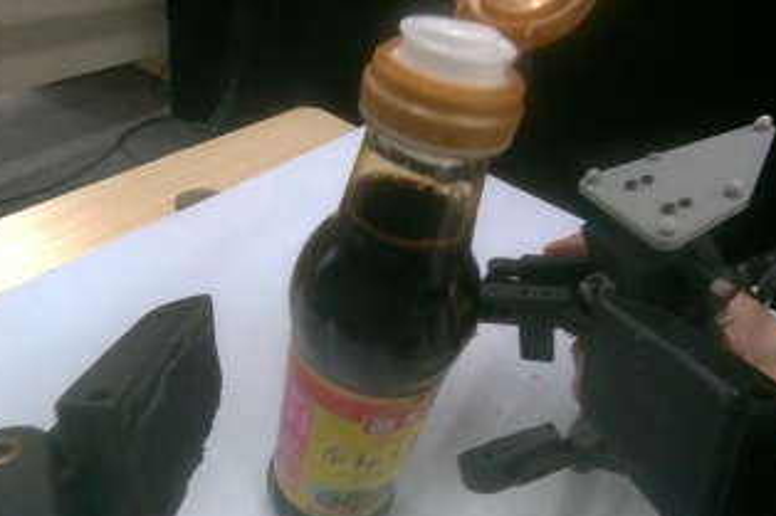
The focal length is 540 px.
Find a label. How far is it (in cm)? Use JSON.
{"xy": [349, 433], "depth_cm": 19.3}
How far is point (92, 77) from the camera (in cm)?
199.3
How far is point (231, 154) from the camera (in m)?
0.558
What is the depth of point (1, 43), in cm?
129.6
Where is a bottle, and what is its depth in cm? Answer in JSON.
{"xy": [386, 270], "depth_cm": 15.5}
